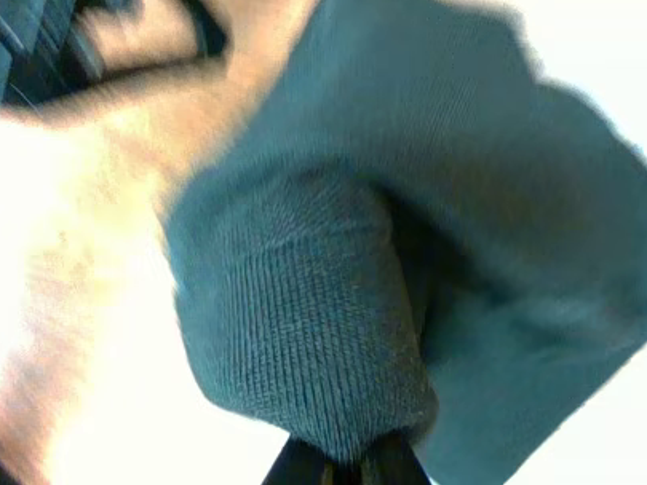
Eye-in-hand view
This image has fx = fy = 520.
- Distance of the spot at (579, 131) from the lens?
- roughly 22.9 cm
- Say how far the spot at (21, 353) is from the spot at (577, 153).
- roughly 42.4 cm
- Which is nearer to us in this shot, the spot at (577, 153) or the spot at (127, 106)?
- the spot at (577, 153)
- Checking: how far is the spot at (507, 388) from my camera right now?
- roughly 24.5 cm
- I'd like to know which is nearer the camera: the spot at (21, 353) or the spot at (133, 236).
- the spot at (133, 236)
